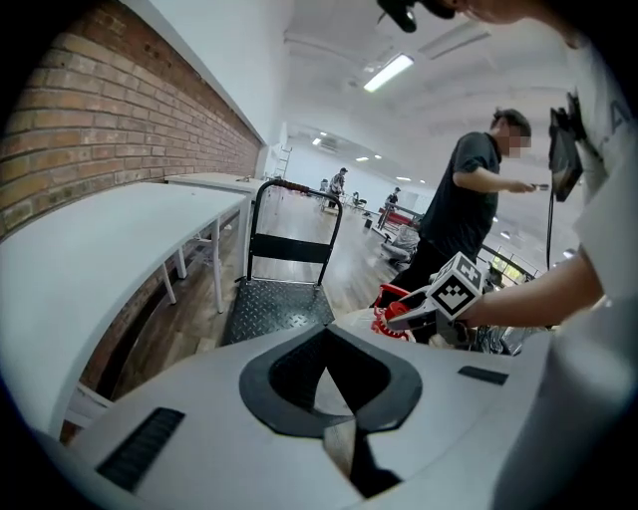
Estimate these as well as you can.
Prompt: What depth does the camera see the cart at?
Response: 86 centimetres or so.

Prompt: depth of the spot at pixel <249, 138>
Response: Maybe 192 centimetres.

